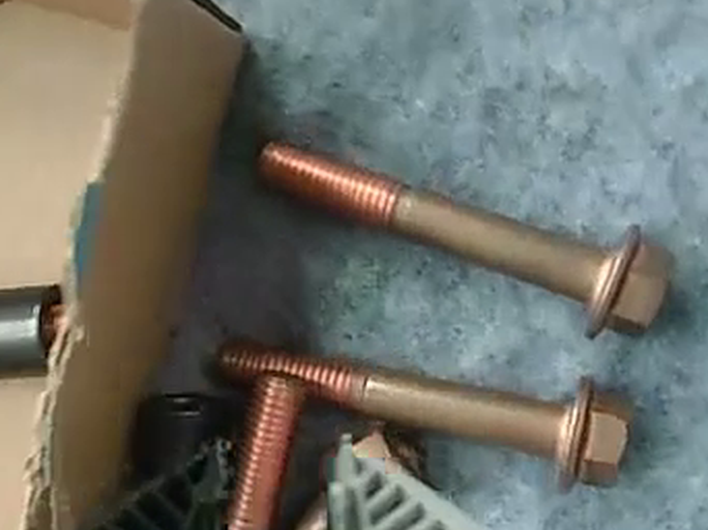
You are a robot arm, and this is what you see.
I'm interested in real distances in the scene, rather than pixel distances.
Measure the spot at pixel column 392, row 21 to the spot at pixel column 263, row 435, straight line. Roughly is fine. I get 8cm.
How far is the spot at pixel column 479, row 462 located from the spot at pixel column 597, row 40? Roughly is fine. Roughly 8cm.
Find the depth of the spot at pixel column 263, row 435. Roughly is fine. Looks like 17cm.
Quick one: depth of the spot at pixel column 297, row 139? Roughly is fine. 18cm or so.
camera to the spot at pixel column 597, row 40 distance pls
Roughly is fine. That's 17cm.
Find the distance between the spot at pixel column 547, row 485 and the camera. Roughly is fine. Depth: 17cm.
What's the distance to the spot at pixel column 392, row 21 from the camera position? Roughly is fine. Looks like 18cm.
